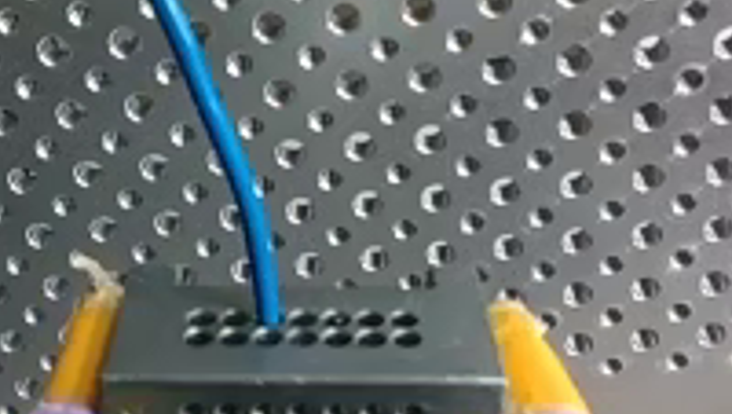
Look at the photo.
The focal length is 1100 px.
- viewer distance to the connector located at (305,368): 11 cm
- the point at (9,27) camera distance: 29 cm
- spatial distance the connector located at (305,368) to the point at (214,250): 22 cm
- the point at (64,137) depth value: 31 cm
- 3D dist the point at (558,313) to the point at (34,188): 16 cm
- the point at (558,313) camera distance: 34 cm
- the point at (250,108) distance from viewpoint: 30 cm
